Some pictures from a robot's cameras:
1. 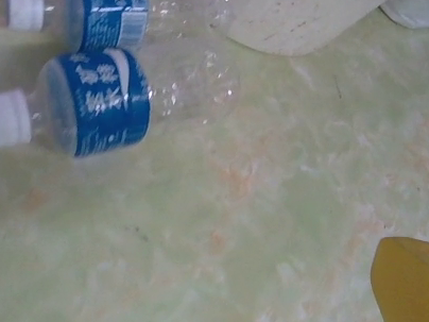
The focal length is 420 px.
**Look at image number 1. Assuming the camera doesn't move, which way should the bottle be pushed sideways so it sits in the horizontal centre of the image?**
Right.

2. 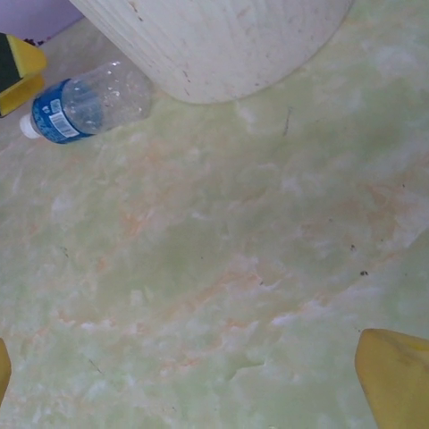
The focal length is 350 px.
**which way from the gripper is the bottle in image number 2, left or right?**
Left.

